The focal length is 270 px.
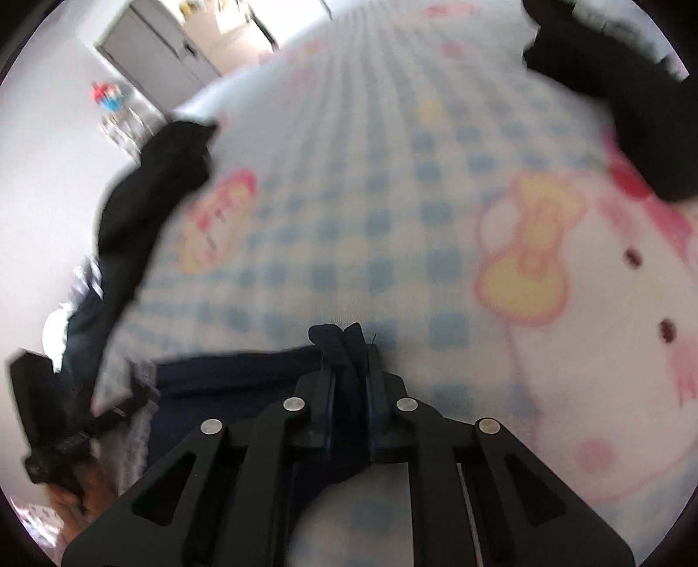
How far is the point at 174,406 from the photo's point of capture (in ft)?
0.402

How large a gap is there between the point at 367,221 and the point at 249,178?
14.5 centimetres

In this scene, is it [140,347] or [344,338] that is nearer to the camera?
[344,338]

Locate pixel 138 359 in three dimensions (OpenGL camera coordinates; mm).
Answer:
(-184, -66, -177)

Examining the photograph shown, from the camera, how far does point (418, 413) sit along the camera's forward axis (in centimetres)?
6.8

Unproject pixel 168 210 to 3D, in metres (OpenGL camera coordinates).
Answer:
(-0.236, 0.098, -0.287)

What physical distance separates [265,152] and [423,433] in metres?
0.259

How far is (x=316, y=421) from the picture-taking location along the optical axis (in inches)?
2.70

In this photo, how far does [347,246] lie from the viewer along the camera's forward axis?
0.130 meters

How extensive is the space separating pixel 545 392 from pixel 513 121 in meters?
0.148

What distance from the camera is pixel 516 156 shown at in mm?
108

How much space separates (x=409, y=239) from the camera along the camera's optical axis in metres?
0.117

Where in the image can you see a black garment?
(633, 110)

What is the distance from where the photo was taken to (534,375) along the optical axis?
2.82 inches

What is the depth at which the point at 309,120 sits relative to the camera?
0.225 m

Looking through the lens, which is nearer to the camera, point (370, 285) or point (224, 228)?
point (370, 285)

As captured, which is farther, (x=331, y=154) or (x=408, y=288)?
(x=331, y=154)

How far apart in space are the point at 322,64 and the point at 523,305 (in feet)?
1.492
